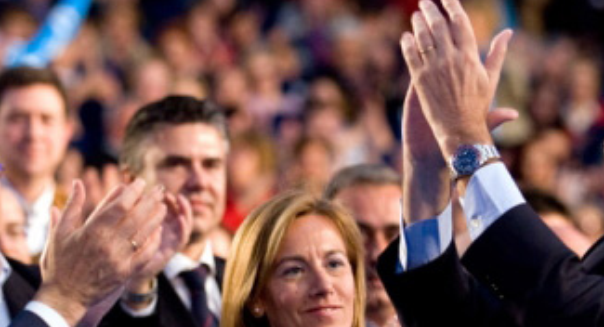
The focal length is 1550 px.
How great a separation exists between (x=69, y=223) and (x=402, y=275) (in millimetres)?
646

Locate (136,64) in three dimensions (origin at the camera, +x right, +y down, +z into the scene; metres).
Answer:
(-1.11, -0.67, 10.36)

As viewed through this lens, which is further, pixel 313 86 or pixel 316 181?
pixel 313 86

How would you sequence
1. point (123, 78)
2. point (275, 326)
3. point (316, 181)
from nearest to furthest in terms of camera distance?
1. point (275, 326)
2. point (316, 181)
3. point (123, 78)

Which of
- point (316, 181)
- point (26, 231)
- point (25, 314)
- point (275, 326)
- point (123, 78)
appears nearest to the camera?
point (25, 314)

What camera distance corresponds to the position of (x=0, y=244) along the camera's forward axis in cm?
506

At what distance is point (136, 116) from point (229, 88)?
483cm

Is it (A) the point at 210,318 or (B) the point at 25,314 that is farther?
(A) the point at 210,318

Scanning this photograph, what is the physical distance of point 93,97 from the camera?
9089mm

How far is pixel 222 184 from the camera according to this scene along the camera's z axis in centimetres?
521

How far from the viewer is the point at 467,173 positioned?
2832 mm

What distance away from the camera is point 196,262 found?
4.88 metres

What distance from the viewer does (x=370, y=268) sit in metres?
4.90

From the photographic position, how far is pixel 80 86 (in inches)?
379

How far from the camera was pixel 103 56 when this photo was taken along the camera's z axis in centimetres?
1067

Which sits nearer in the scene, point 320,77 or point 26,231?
point 26,231

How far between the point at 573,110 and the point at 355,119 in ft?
6.34

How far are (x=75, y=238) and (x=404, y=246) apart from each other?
0.64m

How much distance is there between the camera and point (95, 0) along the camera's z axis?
11.8m

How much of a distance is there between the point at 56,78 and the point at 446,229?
3.16 metres

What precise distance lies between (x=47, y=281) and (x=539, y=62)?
10.2 meters

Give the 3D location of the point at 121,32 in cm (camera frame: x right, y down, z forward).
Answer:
(-126, -92, 1084)

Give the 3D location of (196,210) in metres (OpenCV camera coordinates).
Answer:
(-0.35, 0.16, 5.06)
